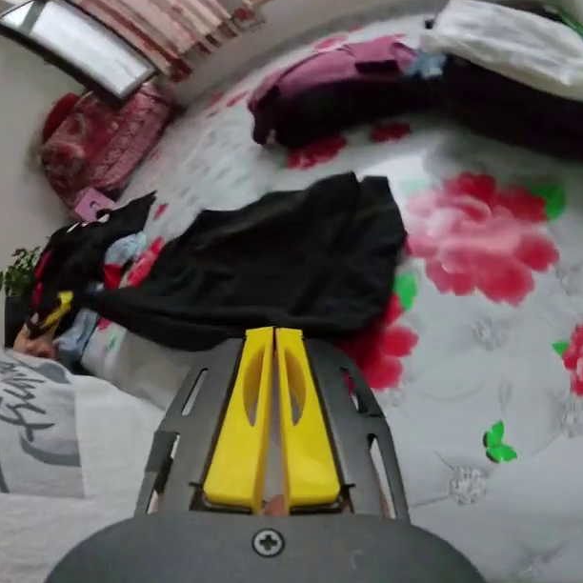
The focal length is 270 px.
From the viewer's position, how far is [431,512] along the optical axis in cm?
20.9

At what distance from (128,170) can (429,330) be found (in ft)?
8.019

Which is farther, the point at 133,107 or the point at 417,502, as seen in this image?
the point at 133,107

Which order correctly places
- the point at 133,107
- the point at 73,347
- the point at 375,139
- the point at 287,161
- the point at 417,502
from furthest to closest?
the point at 133,107, the point at 73,347, the point at 287,161, the point at 375,139, the point at 417,502

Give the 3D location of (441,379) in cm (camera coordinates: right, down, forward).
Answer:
(18.4, 9.8, 28.7)

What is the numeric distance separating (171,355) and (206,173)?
74.1cm

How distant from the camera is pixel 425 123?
1.719ft

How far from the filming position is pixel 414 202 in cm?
43.5

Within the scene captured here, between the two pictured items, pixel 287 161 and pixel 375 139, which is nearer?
pixel 375 139

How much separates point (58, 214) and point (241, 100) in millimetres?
2007

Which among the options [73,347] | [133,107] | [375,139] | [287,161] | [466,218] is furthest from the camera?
[133,107]

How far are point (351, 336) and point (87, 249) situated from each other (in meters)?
1.087

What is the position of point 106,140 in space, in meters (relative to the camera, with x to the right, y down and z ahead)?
(-1.464, -1.338, 1.731)

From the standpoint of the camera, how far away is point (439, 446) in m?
0.248

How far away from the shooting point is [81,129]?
157.9 centimetres

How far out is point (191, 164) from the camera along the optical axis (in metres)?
1.150

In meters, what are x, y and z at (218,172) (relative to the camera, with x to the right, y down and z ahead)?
(-0.247, -0.432, 0.903)

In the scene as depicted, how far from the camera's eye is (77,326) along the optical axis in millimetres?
889

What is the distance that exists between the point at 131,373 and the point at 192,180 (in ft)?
2.604

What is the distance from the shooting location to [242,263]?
537mm

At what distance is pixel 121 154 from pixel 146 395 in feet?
7.248

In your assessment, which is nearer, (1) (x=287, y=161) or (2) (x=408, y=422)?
(2) (x=408, y=422)

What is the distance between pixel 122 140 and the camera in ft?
6.008
